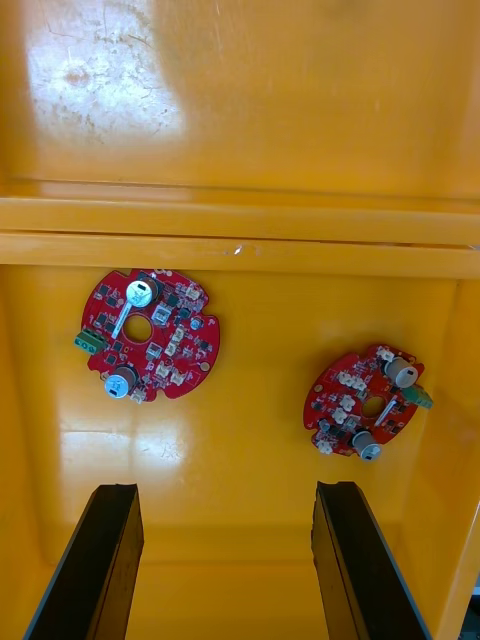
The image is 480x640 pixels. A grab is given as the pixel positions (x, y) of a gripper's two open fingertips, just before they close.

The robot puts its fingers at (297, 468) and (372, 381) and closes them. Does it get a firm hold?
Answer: No

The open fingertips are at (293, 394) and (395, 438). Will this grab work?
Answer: Yes

